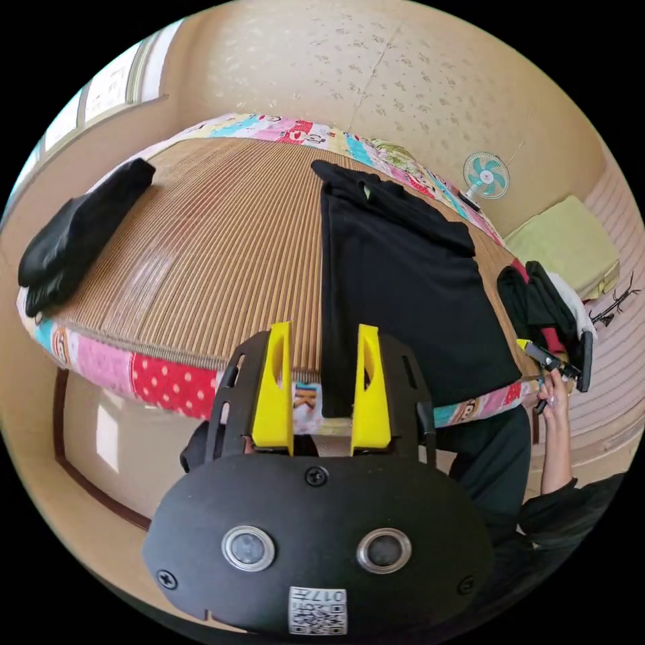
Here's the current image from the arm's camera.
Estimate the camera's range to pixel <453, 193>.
102.3 cm.

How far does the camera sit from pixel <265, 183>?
37.5 cm.

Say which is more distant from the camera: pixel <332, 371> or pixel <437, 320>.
Pixel <437, 320>.

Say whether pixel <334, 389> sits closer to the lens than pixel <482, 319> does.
Yes.

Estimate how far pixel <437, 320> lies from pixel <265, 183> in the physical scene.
50.0 cm.

